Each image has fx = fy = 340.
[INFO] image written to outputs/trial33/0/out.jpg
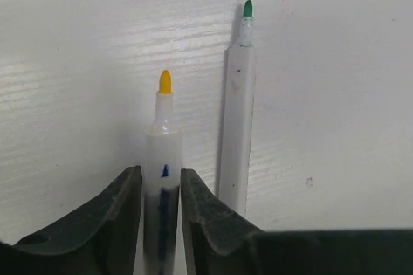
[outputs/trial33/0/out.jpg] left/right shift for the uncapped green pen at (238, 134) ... right 3.4 cm
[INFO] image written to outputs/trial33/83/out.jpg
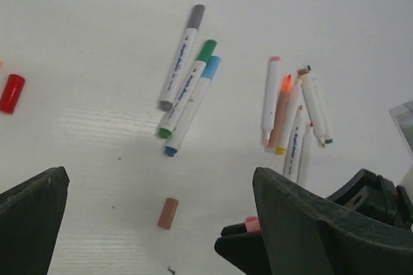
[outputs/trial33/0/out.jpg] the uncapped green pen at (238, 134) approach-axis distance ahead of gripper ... 1.4 cm
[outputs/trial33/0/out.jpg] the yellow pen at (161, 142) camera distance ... 13.7 cm
